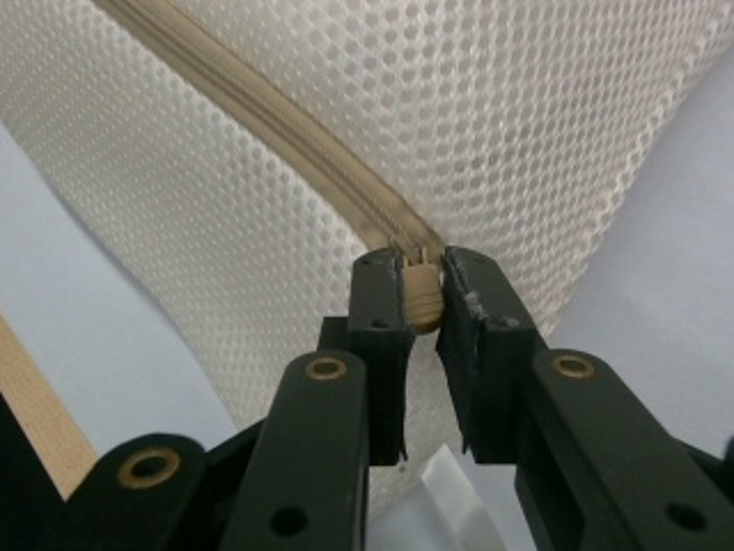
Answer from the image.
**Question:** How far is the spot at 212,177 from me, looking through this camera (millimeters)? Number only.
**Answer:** 131

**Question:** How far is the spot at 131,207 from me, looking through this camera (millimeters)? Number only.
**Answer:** 171

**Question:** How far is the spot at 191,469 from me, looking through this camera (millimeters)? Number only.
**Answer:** 57

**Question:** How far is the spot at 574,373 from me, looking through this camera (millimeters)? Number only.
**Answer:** 68

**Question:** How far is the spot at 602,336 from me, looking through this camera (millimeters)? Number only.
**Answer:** 154

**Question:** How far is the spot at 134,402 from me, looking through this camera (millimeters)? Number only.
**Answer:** 183

